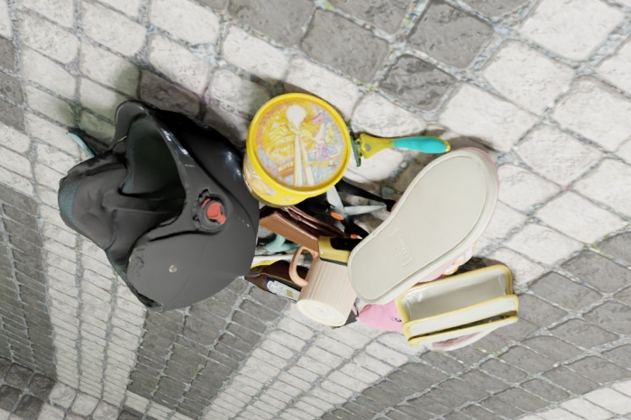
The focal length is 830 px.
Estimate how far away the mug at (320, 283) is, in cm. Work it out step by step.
Edges: (299, 248), (344, 325)
Actual size ≈ 13.2 cm
Apparent size = √((344 - 299)² + (325 - 248)²) = 89 px
Distance = focal length · actual size / apparent size = 830 · 13.2 / 89 = 123.1 cm
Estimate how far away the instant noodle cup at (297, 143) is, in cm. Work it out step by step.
Edges: (297, 92), (297, 204)
Actual size ≈ 13.1 cm
Apparent size = 204 - 92 = 112 px
Distance = focal length · actual size / apparent size = 830 · 13.1 / 112 = 97.1 cm
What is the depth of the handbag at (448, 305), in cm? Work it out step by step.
Edges: (402, 327), (518, 297)
Actual size ≈ 16.9 cm
Apparent size = √((518 - 402)² + (327 - 297)²) = 120 px
Distance = focal length · actual size / apparent size = 830 · 16.9 / 120 = 116.9 cm
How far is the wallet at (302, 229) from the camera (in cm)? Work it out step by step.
Edges: (261, 212), (345, 235)
Actual size ≈ 12.2 cm
Apparent size = √((345 - 261)² + (235 - 212)²) = 87 px
Distance = focal length · actual size / apparent size = 830 · 12.2 / 87 = 116.4 cm
